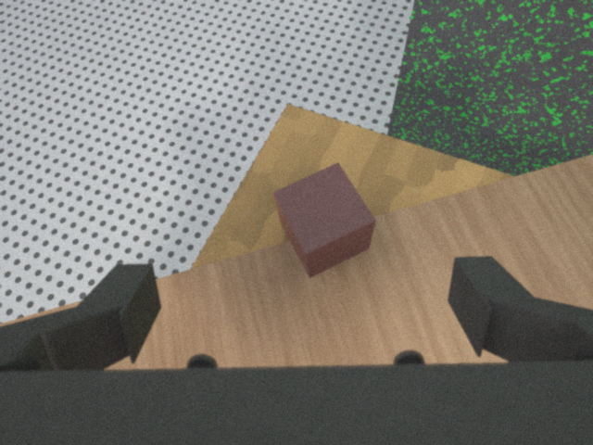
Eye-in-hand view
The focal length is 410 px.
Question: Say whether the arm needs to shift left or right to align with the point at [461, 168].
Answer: right

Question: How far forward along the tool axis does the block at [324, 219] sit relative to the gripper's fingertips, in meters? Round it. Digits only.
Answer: 0.05

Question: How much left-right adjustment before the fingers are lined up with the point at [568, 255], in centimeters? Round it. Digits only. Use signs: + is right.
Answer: 12

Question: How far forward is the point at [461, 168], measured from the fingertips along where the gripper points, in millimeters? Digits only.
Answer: 94

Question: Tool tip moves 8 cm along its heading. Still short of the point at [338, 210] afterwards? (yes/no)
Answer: No.

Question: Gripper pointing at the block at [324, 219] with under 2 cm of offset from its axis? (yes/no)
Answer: Yes.

